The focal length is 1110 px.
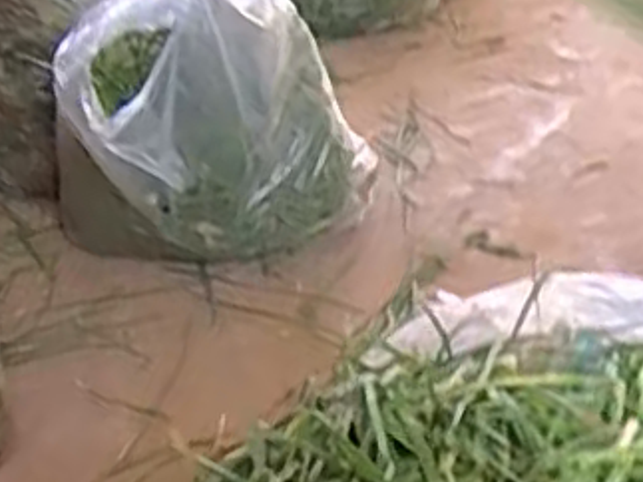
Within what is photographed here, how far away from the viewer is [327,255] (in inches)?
76.82

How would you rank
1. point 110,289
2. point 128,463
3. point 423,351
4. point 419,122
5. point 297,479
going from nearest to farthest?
1. point 297,479
2. point 423,351
3. point 128,463
4. point 110,289
5. point 419,122

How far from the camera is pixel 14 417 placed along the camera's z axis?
1.50 m

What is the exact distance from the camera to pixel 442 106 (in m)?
2.57

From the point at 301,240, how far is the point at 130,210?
1.013ft

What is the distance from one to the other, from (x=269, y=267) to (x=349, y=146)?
253mm

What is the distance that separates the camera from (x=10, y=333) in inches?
68.33

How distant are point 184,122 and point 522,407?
3.130 feet

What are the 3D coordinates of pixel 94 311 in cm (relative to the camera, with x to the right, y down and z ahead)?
(-37.6, 11.7, 183.0)

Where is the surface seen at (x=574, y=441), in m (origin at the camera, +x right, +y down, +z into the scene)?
(0.183, 0.145, 0.817)

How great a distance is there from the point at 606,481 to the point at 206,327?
100.5 cm

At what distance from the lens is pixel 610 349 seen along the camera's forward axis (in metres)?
1.06

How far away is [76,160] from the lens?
1.99 metres

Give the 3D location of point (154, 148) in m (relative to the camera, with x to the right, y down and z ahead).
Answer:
(-0.257, -0.142, 1.699)

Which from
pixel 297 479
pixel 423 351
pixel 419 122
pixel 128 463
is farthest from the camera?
pixel 419 122

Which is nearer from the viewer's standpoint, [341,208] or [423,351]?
[423,351]

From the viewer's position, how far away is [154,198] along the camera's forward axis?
5.813 ft

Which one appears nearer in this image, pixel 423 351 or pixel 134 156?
pixel 423 351

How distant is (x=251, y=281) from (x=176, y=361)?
0.912 feet

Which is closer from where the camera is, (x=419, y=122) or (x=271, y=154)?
(x=271, y=154)

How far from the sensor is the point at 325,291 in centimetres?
187.9

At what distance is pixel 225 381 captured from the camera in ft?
5.30

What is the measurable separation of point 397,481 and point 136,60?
143.6 cm
